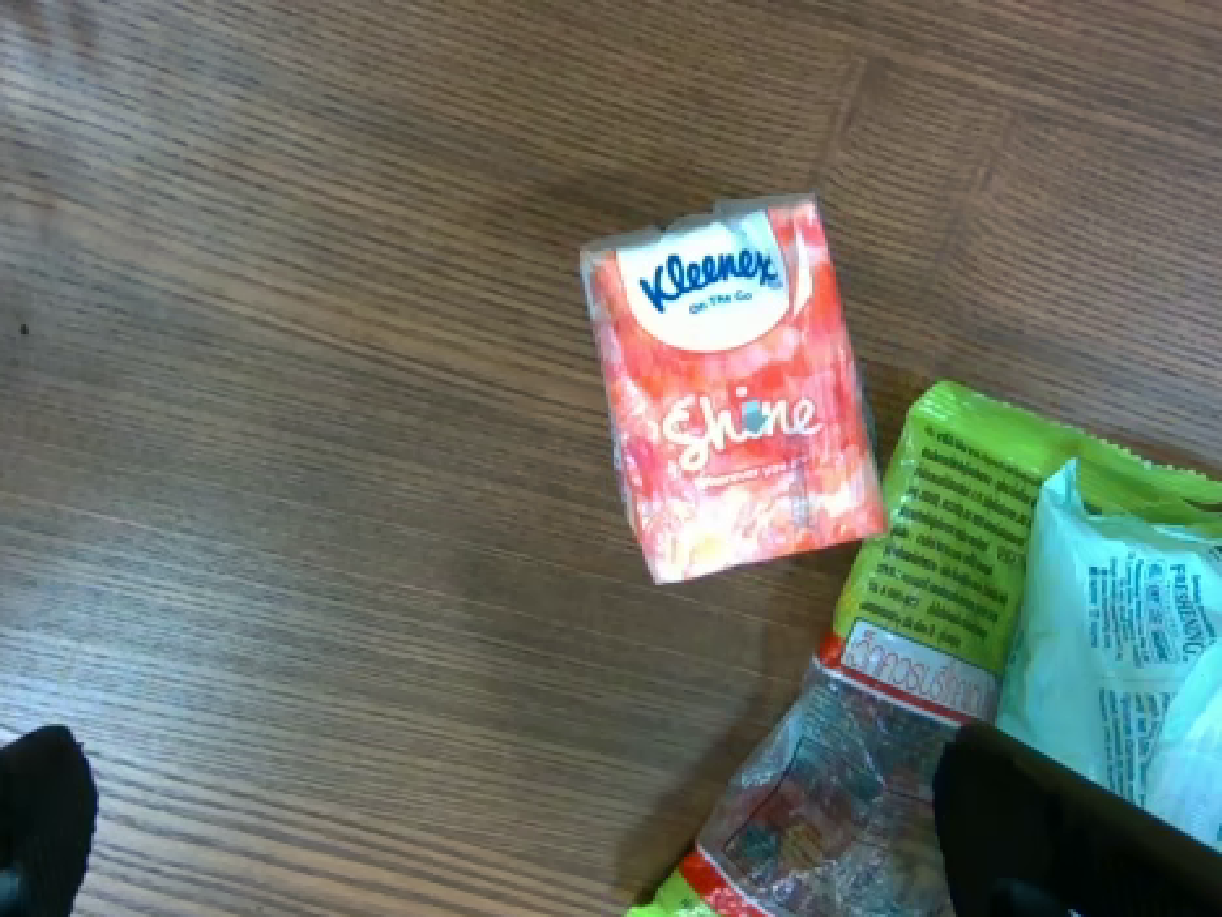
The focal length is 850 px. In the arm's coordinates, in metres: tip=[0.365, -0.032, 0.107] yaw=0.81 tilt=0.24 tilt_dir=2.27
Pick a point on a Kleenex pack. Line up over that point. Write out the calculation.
Kleenex pack: pixel (732, 382)
Going straight down, the gripper lands at: (502, 501)
Gap right in the image ~ 0.046 m
Gap up in the image ~ 0.034 m
Image right, in the arm's axes = (cos(yaw), sin(yaw)) = (cos(0.81), sin(0.81)) = (0.689, 0.724)
Image up, in the arm's axes = (-sin(yaw), cos(yaw)) = (-0.724, 0.689)
Move = gap right * image right + gap up * image up = 0.046 * (0.689, 0.724) + 0.034 * (-0.724, 0.689) = (0.007, 0.057) m
New position = tip + move = (0.365, -0.032) + (0.007, 0.057) = (0.372, 0.025) m
Distance to move = sqrt(0.007**2 + 0.057**2) = 0.057 m
Already lined up (within 0.02 m)? 0.057 >= 0.02, so no
